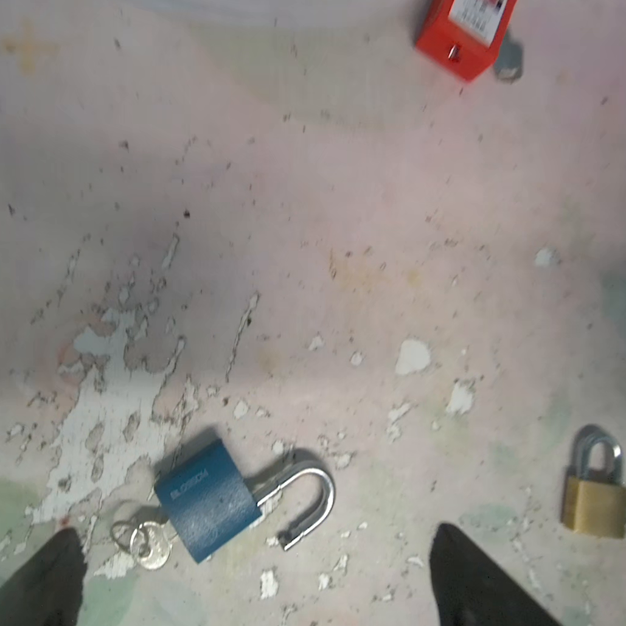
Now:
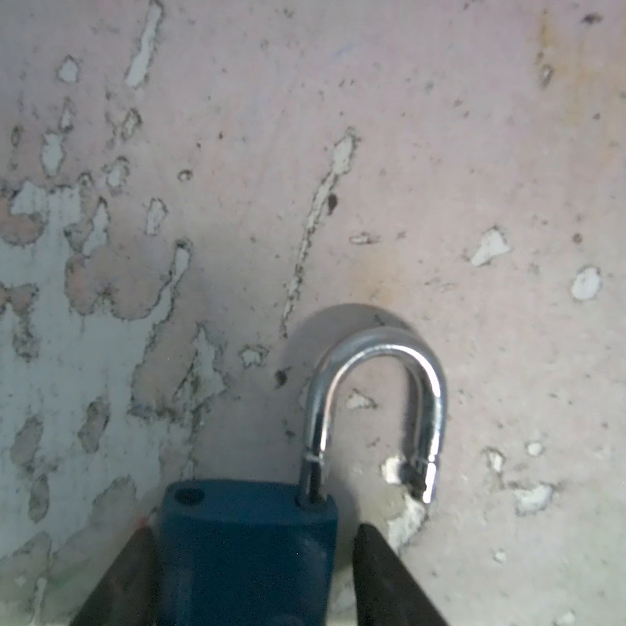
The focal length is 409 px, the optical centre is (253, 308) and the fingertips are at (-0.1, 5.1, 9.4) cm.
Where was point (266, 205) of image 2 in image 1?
[220, 321]
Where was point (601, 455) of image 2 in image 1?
[370, 438]
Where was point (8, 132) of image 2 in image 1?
[104, 284]
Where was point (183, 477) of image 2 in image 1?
[176, 454]
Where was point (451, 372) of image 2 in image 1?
[302, 399]
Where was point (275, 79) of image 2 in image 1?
[225, 269]
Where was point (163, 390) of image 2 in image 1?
[168, 408]
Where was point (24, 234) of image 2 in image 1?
[105, 331]
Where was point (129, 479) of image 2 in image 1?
[147, 456]
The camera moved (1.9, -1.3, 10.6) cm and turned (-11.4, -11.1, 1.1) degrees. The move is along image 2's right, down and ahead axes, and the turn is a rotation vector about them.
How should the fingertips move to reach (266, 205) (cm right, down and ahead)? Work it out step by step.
Same point in image 1: (220, 321)
Lens distortion: small
Without the rotation = (220, 321) rotated by (11.4, 11.1, -1.1) degrees = (299, 238)
Disparity in x = 299 - 266 = 33 px
Pixels from centre = 299 - 253 = 46 px
Depth = (focal length * move right - pixels from centre * move ahead) / disparity = (409 * 1.9 - 46 * 10.6) / 33 = (777.1 - 487.6) / 33 = 289.5 / 33 = 8.8 cm
Right of the camera = (x - centre x) * depth / focal length = (266 - 253) * 8.8 / 409 = 0.3 cm
Down from the camera = (y - centre y) * depth / focal length = (205 - 308) * 8.8 / 409 = -2.2 cm
From the fingertips = (right, down, depth) - fingertips = (0.3, -2.2, 8.8) - (-0.1, 5.1, 9.4) = (0.4, -7.3, -0.6) cm
Between the fingers? no
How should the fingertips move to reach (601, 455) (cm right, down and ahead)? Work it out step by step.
Same point in image 1: (370, 438)
Lens distortion: small
Without the rotation = (370, 438) rotated by (11.4, 11.1, -1.1) degrees = (457, 356)
Disparity in x = 457 - 601 = -144 px
Pixels from centre = 457 - 253 = 204 px
Depth = (focal length * move right - pixels from centre * move ahead) / disparity = (409 * 1.9 - 204 * 10.6) / (-144) = (777.1 - 2162.4) / (-144) = -1385.3 / (-144) = 9.6 cm
Right of the camera ≈ 8.2 cm
Down from the camera ≈ 3.2 cm
From the fingertips = (right, down, depth) - fingertips = (8.2, 3.2, 9.6) - (-0.1, 5.1, 9.4) = (8.3, -1.9, 0.2) cm
Between the fingers? no
